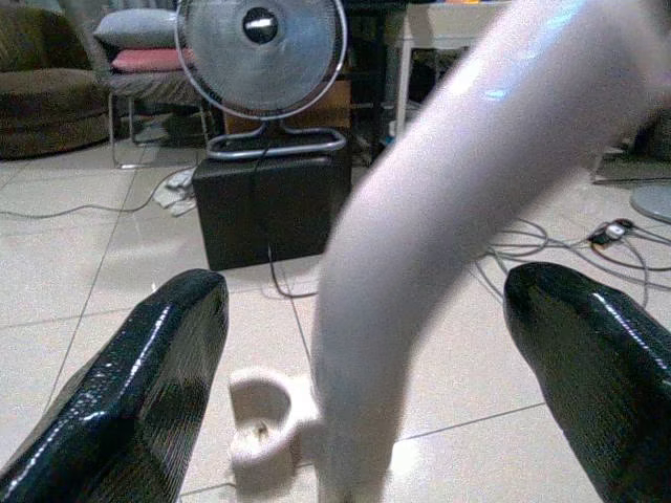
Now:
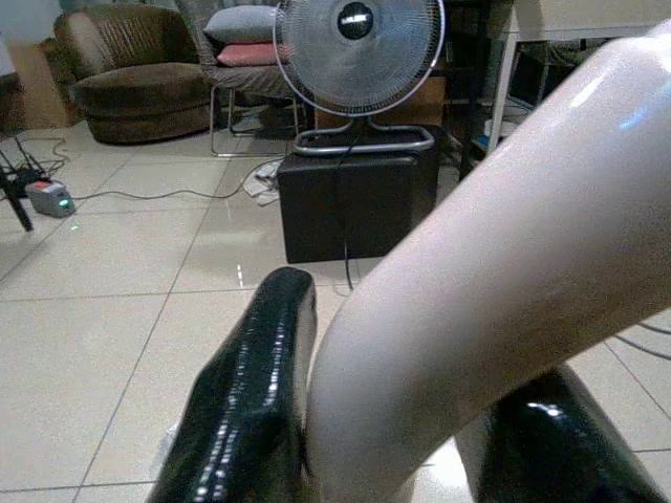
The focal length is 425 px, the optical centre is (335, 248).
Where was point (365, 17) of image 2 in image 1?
[269, 21]
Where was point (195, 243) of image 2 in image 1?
[105, 261]
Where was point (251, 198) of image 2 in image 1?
[163, 209]
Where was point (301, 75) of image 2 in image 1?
[208, 80]
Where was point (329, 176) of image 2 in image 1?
[246, 180]
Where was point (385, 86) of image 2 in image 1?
[294, 89]
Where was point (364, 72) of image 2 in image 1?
[273, 76]
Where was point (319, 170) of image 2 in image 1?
[235, 174]
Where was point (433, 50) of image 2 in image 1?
[337, 55]
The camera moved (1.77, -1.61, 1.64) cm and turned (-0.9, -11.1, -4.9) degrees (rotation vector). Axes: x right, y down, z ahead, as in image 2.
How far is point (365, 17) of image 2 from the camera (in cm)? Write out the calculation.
In image 1: (269, 21)
Lens distortion: small
Without the rotation = (269, 21) rotated by (0.9, 11.1, 4.9) degrees = (371, 13)
Disparity in x = 371 - 365 = 6 px, too small to triangulate
Estimated depth: about 100.3 cm
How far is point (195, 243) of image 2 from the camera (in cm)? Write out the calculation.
In image 1: (105, 261)
Lens distortion: small
Without the rotation = (105, 261) rotated by (0.9, 11.1, 4.9) degrees = (202, 239)
Disparity in x = 202 - 195 = 7 px, too small to triangulate
Estimated depth: about 130.8 cm
